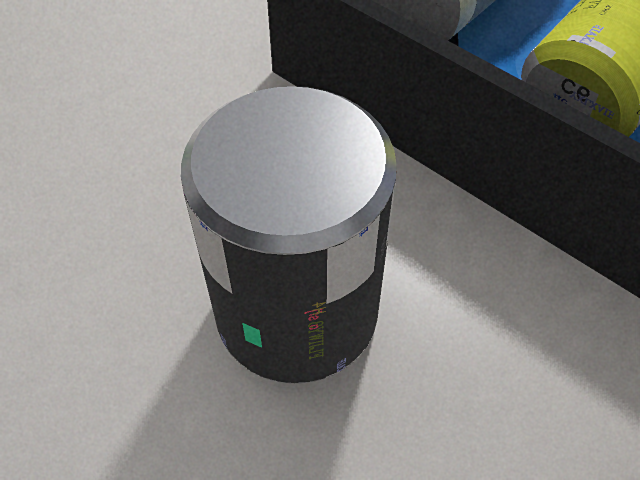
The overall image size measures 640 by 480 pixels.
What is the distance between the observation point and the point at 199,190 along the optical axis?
0.796ft

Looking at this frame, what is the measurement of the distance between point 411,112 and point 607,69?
93 mm

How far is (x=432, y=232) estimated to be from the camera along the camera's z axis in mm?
367

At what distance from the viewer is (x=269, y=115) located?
10.29 inches

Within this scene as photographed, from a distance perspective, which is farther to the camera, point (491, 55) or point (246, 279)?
point (491, 55)

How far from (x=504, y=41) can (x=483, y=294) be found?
0.545 ft

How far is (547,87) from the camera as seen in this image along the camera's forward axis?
349mm

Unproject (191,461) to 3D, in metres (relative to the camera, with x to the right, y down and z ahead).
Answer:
(-0.053, 0.091, 0.303)

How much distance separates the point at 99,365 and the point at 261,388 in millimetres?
73

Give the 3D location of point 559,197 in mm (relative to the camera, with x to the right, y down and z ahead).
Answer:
(109, -19, 338)

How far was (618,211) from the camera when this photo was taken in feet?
1.047

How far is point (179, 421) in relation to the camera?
31.2 centimetres

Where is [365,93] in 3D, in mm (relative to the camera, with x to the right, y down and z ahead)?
(24, -76, 385)

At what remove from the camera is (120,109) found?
41.5 centimetres

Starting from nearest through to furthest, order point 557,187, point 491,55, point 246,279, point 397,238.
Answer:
1. point 246,279
2. point 557,187
3. point 397,238
4. point 491,55

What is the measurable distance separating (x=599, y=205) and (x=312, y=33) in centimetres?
16.7

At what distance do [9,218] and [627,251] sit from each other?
0.297 m

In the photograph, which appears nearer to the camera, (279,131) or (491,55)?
(279,131)

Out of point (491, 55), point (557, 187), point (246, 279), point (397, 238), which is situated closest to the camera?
point (246, 279)

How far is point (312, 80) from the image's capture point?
16.15 inches

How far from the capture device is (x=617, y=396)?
1.045 ft

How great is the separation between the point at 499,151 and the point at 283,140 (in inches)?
5.21
